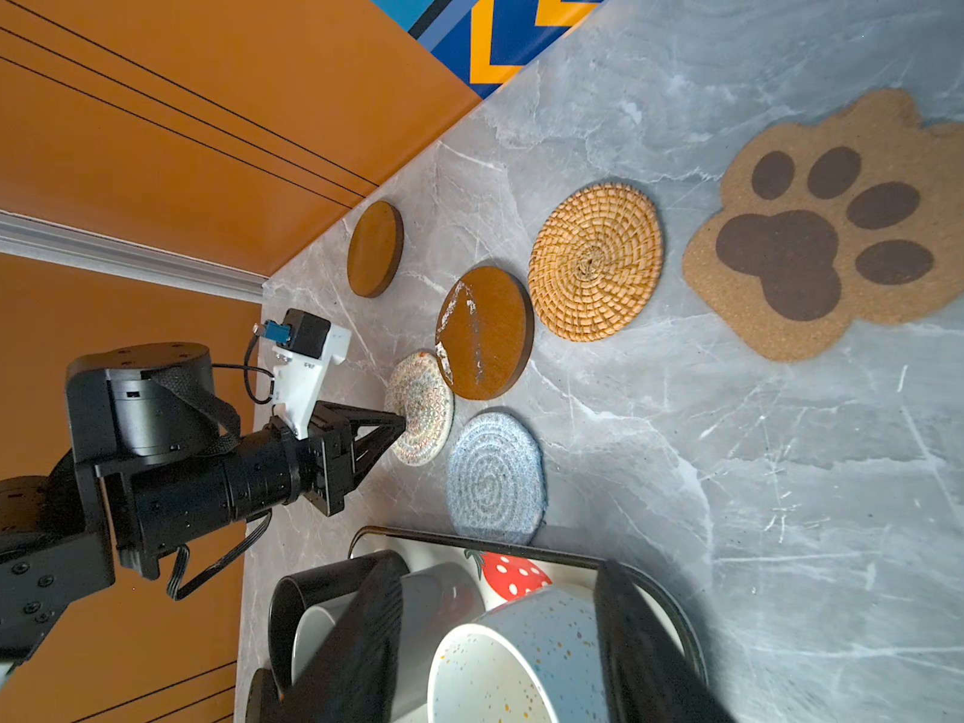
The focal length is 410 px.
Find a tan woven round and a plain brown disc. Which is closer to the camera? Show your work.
Tan woven round: pixel (596, 259), depth ≈ 28.8 cm
Plain brown disc: pixel (483, 337), depth ≈ 34.5 cm
Compare the depths: 28.8 < 34.5
Closer: tan woven round
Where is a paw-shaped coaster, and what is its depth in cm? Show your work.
Location: (845, 234)
Endpoints: (811, 127), (882, 323)
Size in the image = sqrt((882 - 811)^2 + (323 - 127)^2) = 208 px
Physical size ≈ 10.0 cm
Depth = focal length * physical size / size in the image = 410 * 10.0 / 208 = 19.7 cm
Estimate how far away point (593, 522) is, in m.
0.271
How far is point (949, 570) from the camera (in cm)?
16.6
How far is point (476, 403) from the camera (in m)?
0.358
